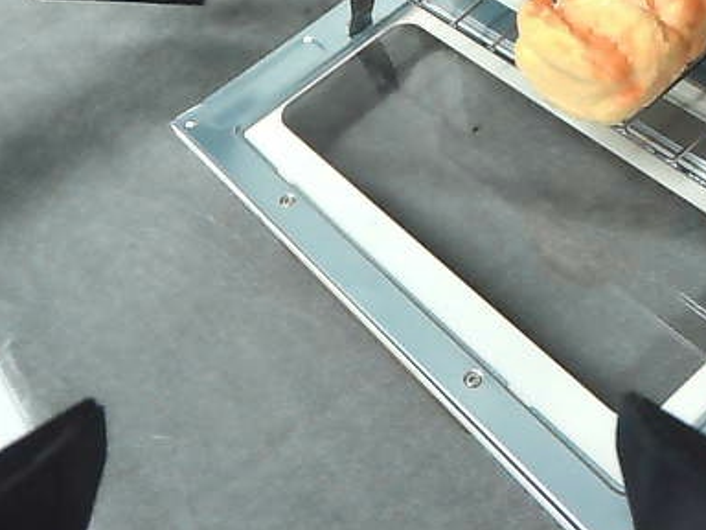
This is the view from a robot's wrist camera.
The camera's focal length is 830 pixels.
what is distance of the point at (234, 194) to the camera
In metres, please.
0.437 m
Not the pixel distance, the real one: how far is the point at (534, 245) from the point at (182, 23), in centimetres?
27.6 cm
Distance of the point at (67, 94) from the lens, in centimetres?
50.5 cm
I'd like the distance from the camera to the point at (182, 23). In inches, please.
20.4 in
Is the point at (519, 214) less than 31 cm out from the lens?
no
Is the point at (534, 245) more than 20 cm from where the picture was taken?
yes
